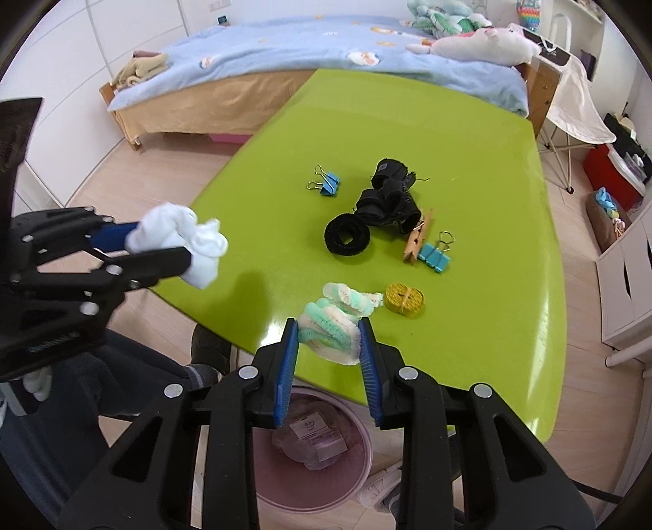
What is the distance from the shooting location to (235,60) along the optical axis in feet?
1.754

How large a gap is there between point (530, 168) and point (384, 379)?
1.312 ft

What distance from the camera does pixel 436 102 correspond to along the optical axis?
355 mm

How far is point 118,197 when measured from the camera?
3.081 ft

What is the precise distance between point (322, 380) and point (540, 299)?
0.219 meters

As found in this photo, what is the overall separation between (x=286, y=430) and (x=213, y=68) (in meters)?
1.013

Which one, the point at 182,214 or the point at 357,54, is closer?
the point at 182,214

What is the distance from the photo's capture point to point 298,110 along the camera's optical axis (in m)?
0.356

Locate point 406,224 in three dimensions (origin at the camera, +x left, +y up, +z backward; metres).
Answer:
(-0.070, 0.035, -0.208)

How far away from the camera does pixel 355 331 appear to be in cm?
11.2

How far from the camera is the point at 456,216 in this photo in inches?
9.01

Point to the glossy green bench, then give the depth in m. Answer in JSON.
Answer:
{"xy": [481, 171], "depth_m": 0.262}

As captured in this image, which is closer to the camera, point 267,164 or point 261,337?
point 261,337

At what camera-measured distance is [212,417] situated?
56 millimetres

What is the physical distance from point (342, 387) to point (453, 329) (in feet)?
0.318

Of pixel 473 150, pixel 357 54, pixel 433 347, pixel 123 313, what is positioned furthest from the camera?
pixel 123 313

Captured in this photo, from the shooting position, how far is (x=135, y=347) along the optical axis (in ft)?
0.884

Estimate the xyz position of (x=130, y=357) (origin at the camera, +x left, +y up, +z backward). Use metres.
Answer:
(0.265, -0.127, -0.246)
